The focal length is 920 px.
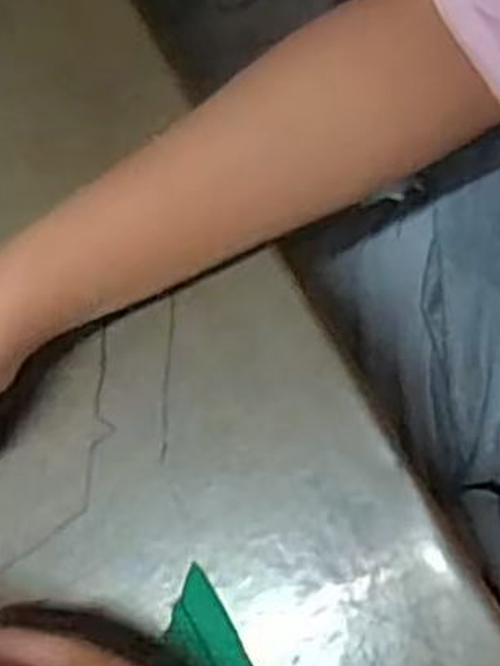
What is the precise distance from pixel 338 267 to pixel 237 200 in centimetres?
25.1

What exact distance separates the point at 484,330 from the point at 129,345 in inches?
8.54

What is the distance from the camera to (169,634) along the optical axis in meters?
0.375

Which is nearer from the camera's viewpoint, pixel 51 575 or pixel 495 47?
pixel 495 47

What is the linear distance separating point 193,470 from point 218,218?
104mm

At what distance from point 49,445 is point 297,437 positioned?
0.337 ft

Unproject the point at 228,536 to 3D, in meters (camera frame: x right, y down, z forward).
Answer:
(-0.008, 0.079, 0.377)

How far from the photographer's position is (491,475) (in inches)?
22.70

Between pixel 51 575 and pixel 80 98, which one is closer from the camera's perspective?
pixel 51 575

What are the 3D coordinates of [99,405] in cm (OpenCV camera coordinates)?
(-6.1, 2.9, 39.5)

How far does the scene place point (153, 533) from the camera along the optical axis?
15.00 inches

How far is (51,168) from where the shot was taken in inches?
16.88

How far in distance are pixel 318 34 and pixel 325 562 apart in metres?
0.203

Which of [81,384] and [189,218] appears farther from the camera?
[81,384]

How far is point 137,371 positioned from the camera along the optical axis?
39.6cm

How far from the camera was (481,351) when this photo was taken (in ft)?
1.687

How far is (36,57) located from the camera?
43.9 cm

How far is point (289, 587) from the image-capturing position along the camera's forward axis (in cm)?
37.2

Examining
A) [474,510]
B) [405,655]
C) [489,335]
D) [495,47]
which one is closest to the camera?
[495,47]

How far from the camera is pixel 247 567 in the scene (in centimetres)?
37.4

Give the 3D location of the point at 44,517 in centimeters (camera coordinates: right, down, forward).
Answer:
(-8.1, 7.2, 39.0)

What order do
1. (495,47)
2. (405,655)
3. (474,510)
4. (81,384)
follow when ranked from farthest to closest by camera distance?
(474,510) → (81,384) → (405,655) → (495,47)
